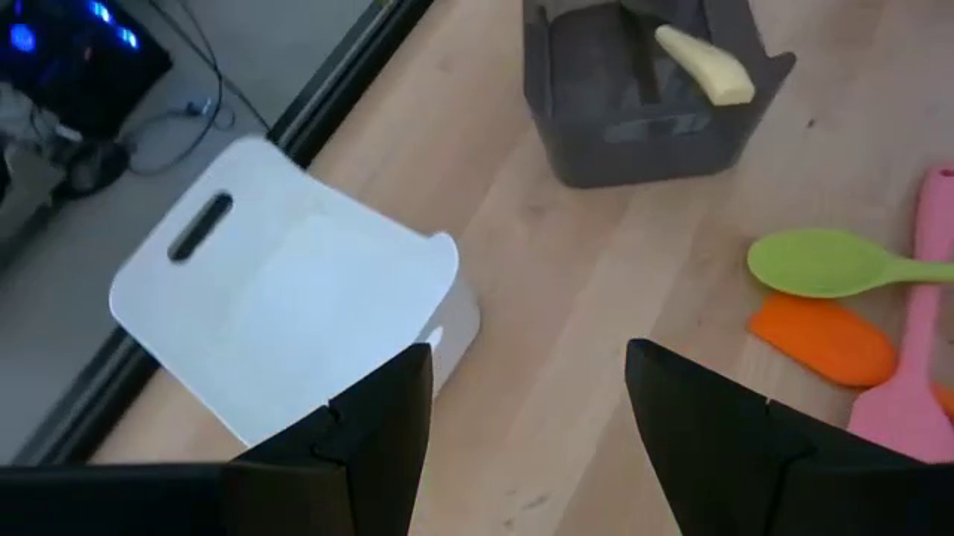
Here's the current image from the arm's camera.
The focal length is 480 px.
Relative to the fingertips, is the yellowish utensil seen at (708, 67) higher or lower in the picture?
higher
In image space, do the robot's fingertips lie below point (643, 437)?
no
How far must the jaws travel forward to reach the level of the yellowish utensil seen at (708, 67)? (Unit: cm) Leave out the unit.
16.0
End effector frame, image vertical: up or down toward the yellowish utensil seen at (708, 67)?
up
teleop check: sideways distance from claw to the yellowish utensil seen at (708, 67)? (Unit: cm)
10.2 right
